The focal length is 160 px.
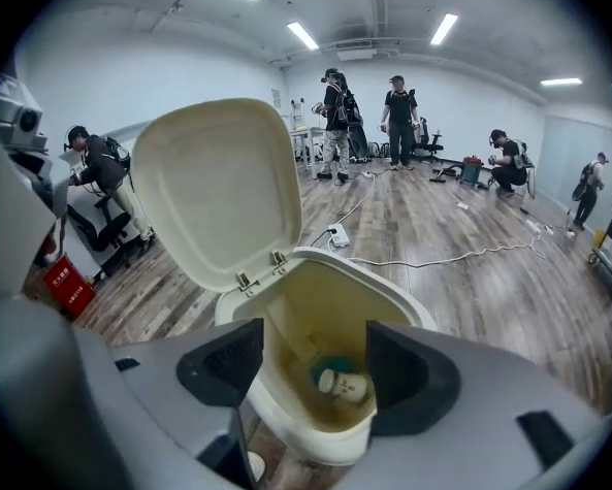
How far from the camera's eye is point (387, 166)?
2675mm

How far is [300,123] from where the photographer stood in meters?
4.27

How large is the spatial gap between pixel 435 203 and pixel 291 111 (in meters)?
5.16

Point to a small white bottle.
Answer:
[345, 385]

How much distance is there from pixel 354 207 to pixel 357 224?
0.30 metres

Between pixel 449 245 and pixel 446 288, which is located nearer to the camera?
pixel 446 288

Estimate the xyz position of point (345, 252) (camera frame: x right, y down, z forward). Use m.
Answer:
(0.229, 0.042, 0.890)

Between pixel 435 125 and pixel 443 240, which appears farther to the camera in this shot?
pixel 435 125

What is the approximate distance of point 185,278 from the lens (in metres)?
0.88

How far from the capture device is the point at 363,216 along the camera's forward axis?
1.20 meters

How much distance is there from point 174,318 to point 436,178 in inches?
126.87

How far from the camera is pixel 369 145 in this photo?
3820 millimetres

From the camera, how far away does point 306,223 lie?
1.24 metres

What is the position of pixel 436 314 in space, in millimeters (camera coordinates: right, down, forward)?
(533, 286, 494)

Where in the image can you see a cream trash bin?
(392, 292)

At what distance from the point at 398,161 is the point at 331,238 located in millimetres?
2755

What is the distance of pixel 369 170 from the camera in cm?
247.1

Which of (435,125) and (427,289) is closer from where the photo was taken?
(427,289)

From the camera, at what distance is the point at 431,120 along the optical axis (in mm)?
2726
